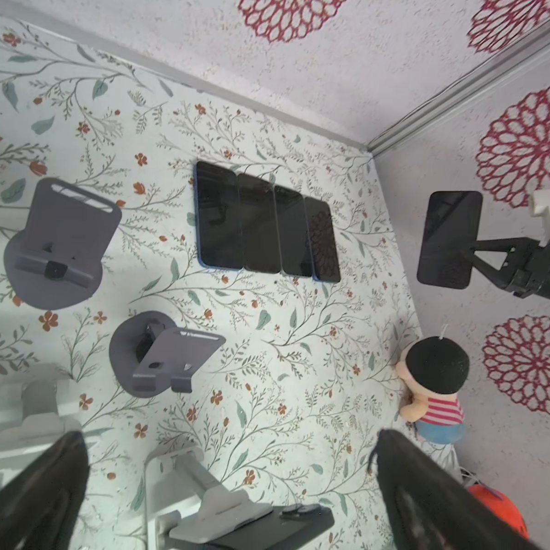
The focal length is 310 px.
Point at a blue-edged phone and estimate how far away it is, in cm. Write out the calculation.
Pixel: (217, 195)
Opposite edges: (213, 165), (222, 268)
Span in pixels = √((222 - 213)² + (268 - 165)²) = 103 px
Actual span ≈ 14.5 cm
Depth = focal length × actual span / span in pixels = 310 × 14.5 / 103 = 43.6 cm
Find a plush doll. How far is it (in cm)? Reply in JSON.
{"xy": [434, 365], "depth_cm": 54.3}
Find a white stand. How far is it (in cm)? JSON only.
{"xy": [184, 484], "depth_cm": 28.2}
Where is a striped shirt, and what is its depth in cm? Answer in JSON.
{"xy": [446, 411], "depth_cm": 53.4}
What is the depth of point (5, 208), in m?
0.297
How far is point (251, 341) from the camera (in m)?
0.420
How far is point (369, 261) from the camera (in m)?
0.641
